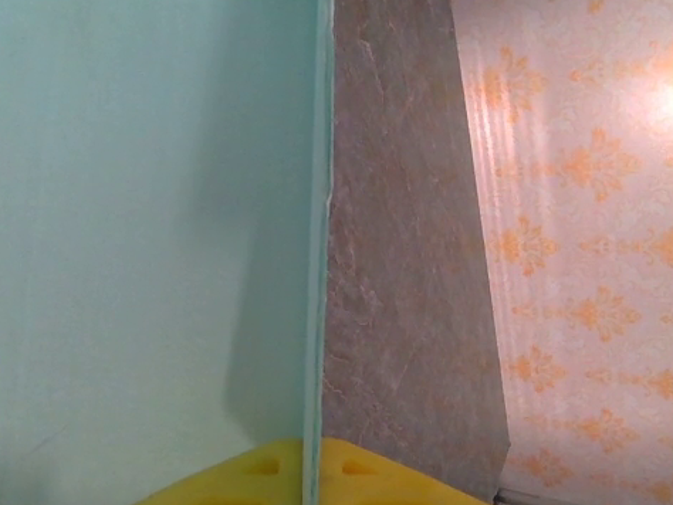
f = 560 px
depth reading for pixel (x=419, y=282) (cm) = 38.6
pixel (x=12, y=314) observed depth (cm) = 12.2
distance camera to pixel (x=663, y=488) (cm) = 56.9
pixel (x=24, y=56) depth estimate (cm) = 12.9
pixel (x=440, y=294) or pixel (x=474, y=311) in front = pixel (x=440, y=294)
